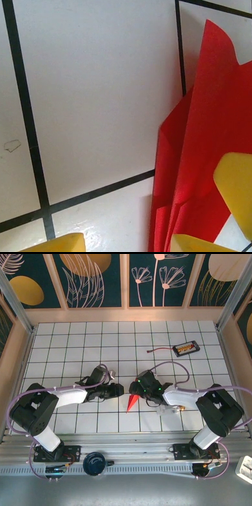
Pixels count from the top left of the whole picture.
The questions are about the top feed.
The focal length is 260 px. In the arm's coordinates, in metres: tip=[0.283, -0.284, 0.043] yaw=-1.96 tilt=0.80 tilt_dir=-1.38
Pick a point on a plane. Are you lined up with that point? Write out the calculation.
Plane: pixel (221, 132)
Spot straight below the gripper: (80, 224)
Offset right in the image ≈ 0.105 m
Offset up in the image ≈ 0.043 m
Image right, in the arm's axes = (cos(yaw), sin(yaw)) = (cos(-1.96), sin(-1.96)) = (-0.379, -0.925)
Image up, in the arm's axes = (-sin(yaw), cos(yaw)) = (0.925, -0.379)
Move = offset right · image right + offset up · image up = 0.105 · (-0.379, -0.925) + 0.043 · (0.925, -0.379) = (0.000, -0.113) m
Target = tip + move = (0.283, -0.284) + (0.000, -0.113) = (0.283, -0.397) m
Distance to move = √(0.000² + (-0.113)²) = 0.113 m
Lined up (within 0.02 m)? 0.113 ≥ 0.02, so no
